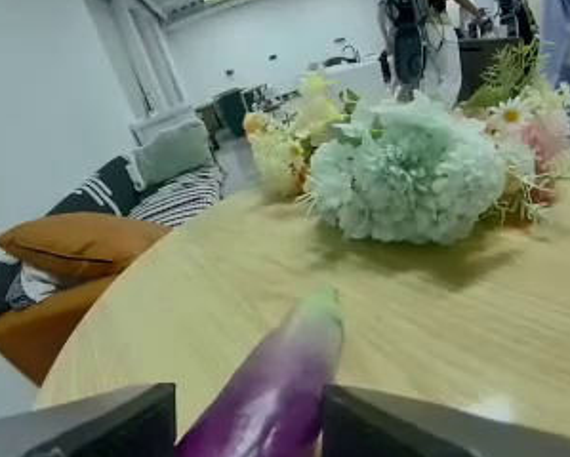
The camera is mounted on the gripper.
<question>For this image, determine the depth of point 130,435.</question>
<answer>Maybe 5.6 centimetres.</answer>
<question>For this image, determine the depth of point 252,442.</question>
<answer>Maybe 7.9 centimetres.</answer>
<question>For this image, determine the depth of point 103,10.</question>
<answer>Maybe 269.8 centimetres.</answer>
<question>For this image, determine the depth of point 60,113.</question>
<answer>Maybe 130.4 centimetres.</answer>
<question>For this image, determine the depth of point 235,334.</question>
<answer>Maybe 16.6 centimetres.</answer>
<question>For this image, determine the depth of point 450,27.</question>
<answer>Maybe 175.1 centimetres.</answer>
